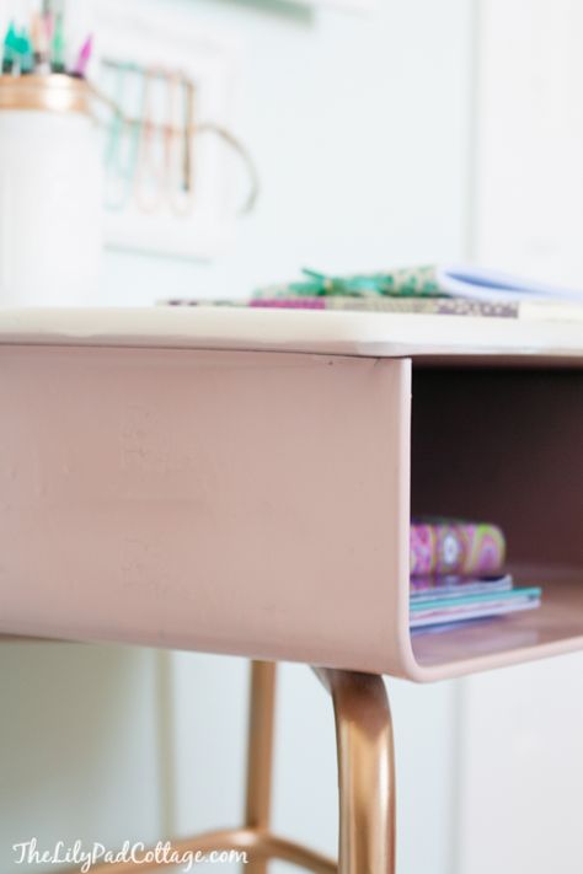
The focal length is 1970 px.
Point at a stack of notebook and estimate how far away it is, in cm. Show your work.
Pixel: (461, 574)
Endpoints: (411, 552), (538, 606)
Span in the image = √((538 - 411)² + (606 - 552)²) = 138 px
Physical span ≈ 7.5 cm
Depth = focal length × physical span / span in the image = 1970 × 7.5 / 138 = 107.1 cm
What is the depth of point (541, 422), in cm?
117.0
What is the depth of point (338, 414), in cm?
83.8
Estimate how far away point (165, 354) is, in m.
0.869
